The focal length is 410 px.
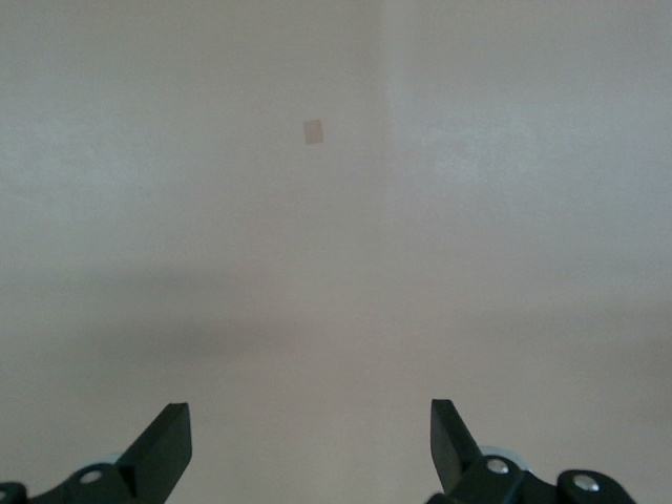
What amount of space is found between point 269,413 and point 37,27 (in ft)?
1.946

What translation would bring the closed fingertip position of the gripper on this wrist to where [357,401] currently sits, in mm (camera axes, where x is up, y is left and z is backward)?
(-149, -37, -428)

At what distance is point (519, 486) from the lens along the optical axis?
9.8cm

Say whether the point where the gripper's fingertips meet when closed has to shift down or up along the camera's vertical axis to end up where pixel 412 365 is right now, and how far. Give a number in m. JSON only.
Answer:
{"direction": "down", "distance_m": 0.096}

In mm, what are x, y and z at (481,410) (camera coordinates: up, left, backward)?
(-228, -211, -600)

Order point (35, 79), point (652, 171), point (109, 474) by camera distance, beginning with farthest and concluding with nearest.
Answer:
point (652, 171)
point (35, 79)
point (109, 474)

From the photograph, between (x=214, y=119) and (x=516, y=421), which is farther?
(x=516, y=421)

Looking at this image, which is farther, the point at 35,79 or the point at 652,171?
the point at 652,171

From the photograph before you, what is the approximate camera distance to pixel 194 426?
0.589 m

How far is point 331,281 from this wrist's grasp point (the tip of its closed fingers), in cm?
40.4

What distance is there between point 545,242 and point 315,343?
0.355 m

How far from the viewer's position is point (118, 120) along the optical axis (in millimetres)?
529

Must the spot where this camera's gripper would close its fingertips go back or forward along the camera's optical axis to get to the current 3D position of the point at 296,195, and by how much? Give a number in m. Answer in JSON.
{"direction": "forward", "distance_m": 0.386}

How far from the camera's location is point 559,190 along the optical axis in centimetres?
56.2

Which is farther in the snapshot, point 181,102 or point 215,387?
point 215,387

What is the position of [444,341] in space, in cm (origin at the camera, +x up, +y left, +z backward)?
(-12.3, -15.2, -58.5)

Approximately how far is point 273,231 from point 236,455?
33.6 centimetres

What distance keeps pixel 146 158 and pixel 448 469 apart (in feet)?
1.771

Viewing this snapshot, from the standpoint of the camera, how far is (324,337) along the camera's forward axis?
22.76 inches

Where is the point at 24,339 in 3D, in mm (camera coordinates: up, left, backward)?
(-116, 439, -563)

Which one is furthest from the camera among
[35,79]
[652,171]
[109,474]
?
[652,171]

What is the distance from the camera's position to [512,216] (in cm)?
56.4

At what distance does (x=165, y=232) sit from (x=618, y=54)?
2.150ft

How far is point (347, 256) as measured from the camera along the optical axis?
1.850 ft

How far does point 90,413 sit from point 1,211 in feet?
0.995

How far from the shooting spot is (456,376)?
59.2cm

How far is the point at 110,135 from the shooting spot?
53.2cm
